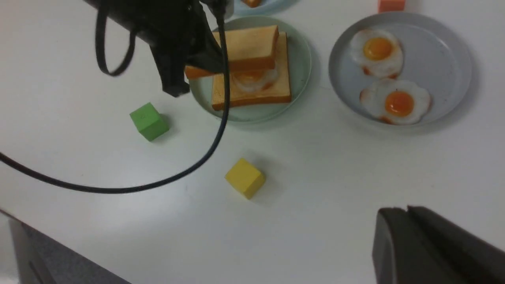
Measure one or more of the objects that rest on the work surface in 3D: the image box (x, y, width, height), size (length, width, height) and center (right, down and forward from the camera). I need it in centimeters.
- yellow cube: [225, 159, 40, 40], [3.8, 3.6, 3.6], [-0.8, 5.1, 46.8] cm
- gray plate: [329, 12, 143, 113], [18.6, 16.6, 1.6], [20.7, -11.0, 51.0] cm

